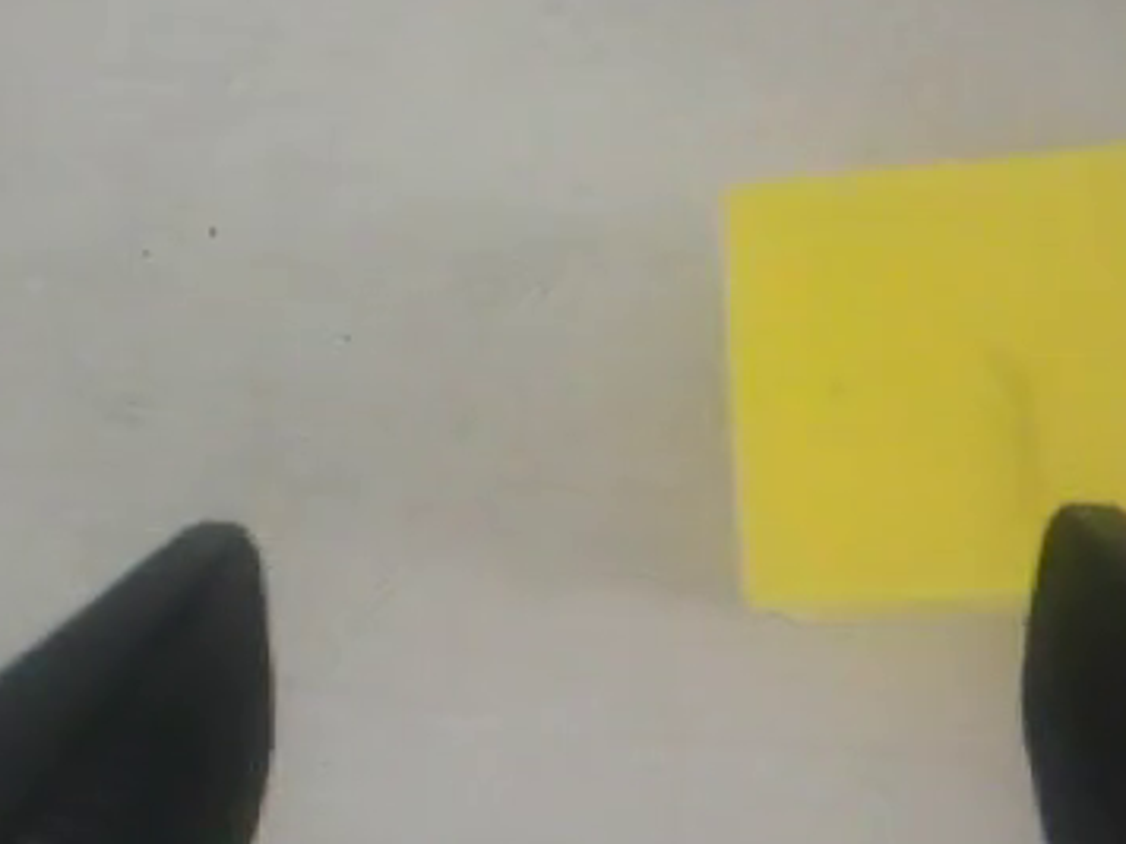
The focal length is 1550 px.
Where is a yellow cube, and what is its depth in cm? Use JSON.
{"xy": [959, 365], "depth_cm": 21.9}
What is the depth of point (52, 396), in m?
0.315
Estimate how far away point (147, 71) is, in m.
0.335
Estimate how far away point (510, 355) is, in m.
0.297
